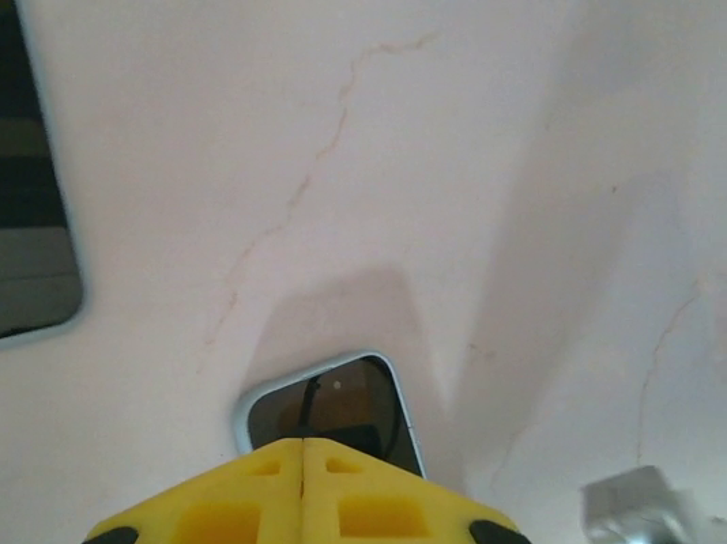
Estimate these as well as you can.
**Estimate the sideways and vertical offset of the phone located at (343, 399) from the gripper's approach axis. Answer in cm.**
right: 1.8 cm; down: 7.7 cm

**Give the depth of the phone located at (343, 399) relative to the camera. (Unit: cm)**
22.8 cm

